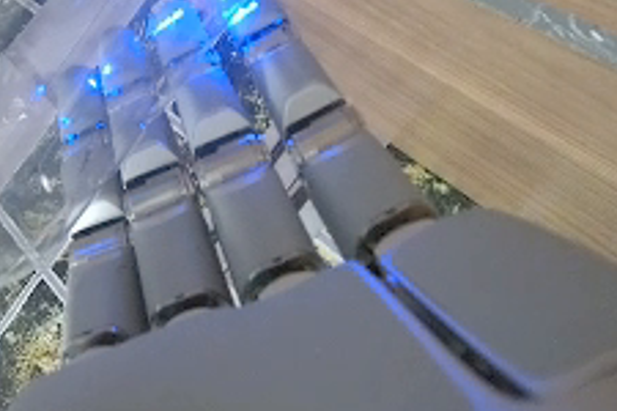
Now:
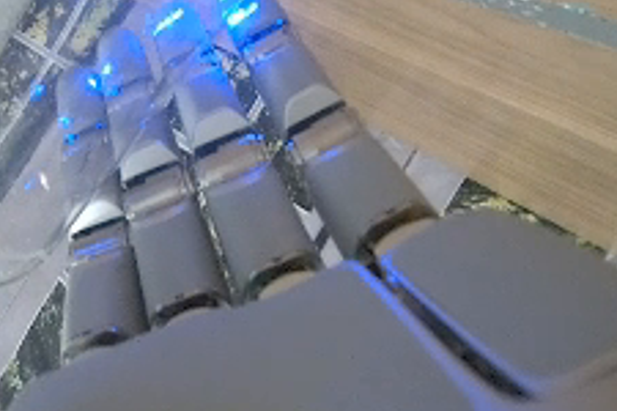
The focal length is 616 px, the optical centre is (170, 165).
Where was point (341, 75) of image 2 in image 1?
hidden
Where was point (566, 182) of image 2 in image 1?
[474, 153]
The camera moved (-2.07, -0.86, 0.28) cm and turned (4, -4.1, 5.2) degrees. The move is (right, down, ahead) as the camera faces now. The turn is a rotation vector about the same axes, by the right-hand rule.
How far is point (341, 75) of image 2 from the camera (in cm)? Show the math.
Same point in image 1: hidden, so can't triangulate
Estimated depth ≈ 48.9 cm
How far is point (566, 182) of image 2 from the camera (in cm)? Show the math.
Same point in image 1: (474, 153)
Lens distortion: small
Corrected for the turn = (474, 153) rotated by (-4, 4.1, -5.2) degrees = (530, 166)
Disparity in x = 530 − 566 = -36 px
Pixels from centre = 530 − 170 = 360 px
Depth = (focal length × move right − pixels from centre × move ahead) ÷ disparity = (616 × (-2.07) − 360 × 0.28) ÷ (-36) = (-1275.12 − 100.8) ÷ (-36) = -1375.92 ÷ (-36) = 38.2 cm
